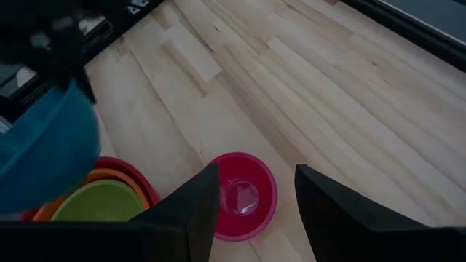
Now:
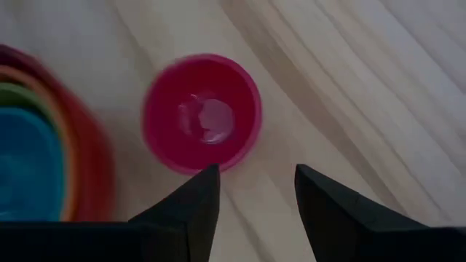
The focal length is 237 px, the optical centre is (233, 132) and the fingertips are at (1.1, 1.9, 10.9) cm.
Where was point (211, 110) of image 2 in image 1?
[241, 191]
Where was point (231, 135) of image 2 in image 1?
[257, 208]
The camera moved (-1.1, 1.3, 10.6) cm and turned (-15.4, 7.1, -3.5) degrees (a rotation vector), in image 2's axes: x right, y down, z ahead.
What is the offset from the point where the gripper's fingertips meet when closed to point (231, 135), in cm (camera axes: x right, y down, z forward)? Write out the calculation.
In image 1: (257, 208)
Lens distortion: small
Corrected for the turn = (257, 208) rotated by (15.4, -7.1, 3.5) degrees = (224, 142)
Disparity in x = 224 - 231 = -7 px, too small to triangulate
Estimated depth ≈ 25.6 cm
Right of the camera = (x - centre x) × depth / focal length = (231 - 233) × 25.6 / 237 = -0.2 cm
Down from the camera = (y - centre y) × depth / focal length = (135 - 132) × 25.6 / 237 = 0.3 cm
From the fingertips = (right, down, depth) - fingertips = (-0.2, 0.3, 25.6) - (1.1, 1.9, 10.9) = (-1.3, -1.6, 14.7) cm
Is that point where the fingertips would close? no
